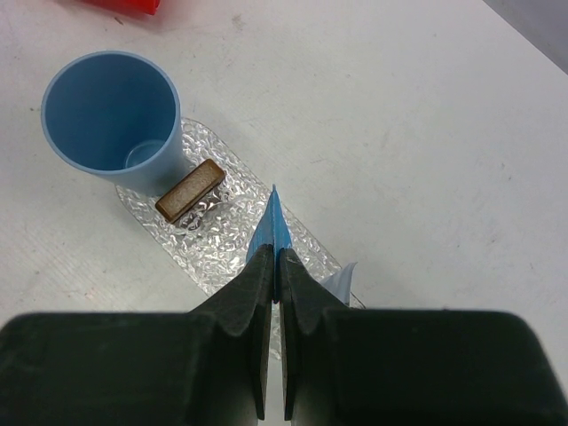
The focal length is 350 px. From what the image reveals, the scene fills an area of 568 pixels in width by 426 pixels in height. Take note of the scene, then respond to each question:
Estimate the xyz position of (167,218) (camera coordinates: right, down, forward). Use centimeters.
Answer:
(-8.9, 0.5, 27.1)

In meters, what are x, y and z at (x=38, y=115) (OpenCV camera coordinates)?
(-0.246, -0.097, 0.349)

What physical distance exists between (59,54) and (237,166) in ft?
0.728

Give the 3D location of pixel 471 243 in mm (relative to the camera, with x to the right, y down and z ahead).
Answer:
(212, 36, 388)

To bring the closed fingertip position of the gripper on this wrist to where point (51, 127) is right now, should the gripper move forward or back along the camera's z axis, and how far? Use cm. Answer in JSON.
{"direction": "forward", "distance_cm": 7.6}

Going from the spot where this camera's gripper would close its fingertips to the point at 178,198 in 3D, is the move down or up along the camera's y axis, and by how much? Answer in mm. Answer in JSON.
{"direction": "up", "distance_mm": 29}

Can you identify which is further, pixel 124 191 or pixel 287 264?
pixel 124 191

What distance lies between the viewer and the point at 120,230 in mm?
341

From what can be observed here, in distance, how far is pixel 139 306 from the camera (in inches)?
13.05

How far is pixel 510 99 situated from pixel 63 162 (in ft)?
1.691

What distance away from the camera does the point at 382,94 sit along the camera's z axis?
0.405 m

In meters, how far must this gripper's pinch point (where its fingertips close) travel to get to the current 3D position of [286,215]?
0.215

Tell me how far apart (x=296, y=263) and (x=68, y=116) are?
216 millimetres

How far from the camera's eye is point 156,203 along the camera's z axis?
0.882 feet

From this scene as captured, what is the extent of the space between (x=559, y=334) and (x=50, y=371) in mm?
496

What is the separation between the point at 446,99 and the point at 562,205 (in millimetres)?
186

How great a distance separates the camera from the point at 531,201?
0.407m

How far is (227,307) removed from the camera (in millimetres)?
82

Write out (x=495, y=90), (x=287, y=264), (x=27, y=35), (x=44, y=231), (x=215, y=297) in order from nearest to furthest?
(x=215, y=297) < (x=287, y=264) < (x=44, y=231) < (x=27, y=35) < (x=495, y=90)

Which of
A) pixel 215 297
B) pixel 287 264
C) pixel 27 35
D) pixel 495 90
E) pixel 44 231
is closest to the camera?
pixel 215 297

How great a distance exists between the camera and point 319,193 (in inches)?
14.74

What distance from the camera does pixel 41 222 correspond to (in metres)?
0.333

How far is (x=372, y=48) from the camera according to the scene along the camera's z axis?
1.357 ft

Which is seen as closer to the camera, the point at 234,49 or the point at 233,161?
the point at 233,161

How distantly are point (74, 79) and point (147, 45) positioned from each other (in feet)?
0.553

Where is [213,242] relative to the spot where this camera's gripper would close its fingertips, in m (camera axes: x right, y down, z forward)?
(-0.065, 0.012, 0.196)

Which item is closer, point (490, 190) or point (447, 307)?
point (447, 307)
